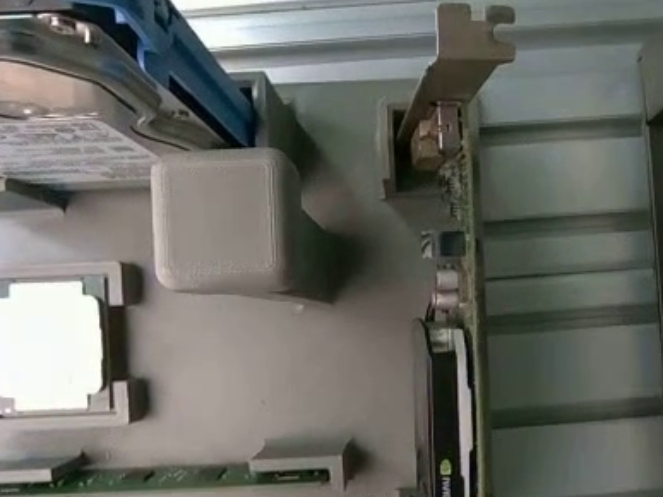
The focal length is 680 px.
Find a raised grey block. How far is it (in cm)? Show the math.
Position in the image: (221, 220)
Edges: (235, 149), (242, 296)
Size in the image = sqrt((242 - 235)^2 + (296 - 149)^2) = 147 px
Physical size ≈ 3.0 cm
Depth = focal length * physical size / size in the image = 680 * 3.0 / 147 = 13.9 cm
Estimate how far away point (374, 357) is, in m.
0.279
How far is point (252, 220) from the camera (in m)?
0.136
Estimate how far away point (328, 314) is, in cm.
27.9
